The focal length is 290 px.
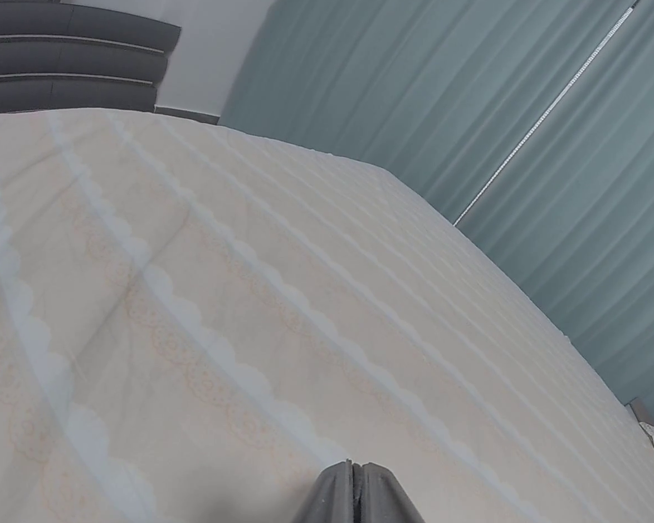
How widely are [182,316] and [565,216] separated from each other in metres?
1.368

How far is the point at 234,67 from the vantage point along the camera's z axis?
1701 mm

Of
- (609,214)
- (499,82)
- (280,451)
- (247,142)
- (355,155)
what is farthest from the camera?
(355,155)

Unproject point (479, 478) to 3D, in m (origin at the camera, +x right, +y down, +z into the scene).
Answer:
(0.108, 0.151, 0.150)

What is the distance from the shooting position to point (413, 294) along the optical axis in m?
0.327

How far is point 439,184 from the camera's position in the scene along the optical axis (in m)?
1.250

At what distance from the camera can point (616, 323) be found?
891mm

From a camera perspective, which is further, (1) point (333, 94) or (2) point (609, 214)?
(1) point (333, 94)

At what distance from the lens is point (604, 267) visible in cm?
90.9

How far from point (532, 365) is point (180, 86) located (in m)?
2.098

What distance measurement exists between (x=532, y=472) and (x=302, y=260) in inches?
11.54

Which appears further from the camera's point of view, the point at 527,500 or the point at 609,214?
the point at 609,214

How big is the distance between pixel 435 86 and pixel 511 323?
3.816 feet

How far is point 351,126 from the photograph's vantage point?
1.431 meters

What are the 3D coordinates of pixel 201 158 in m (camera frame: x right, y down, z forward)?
(-0.150, -0.127, 0.339)

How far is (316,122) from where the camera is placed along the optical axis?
153.4cm

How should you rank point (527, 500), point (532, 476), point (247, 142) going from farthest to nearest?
point (247, 142) > point (532, 476) > point (527, 500)

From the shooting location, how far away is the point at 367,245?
37.2 cm

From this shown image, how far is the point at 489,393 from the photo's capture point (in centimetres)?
24.4

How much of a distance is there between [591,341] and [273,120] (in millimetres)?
2041

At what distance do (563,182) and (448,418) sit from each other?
126.0 centimetres

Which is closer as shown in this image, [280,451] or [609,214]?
[280,451]

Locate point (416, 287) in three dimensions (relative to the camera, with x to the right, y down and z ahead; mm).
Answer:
(111, 31, 350)
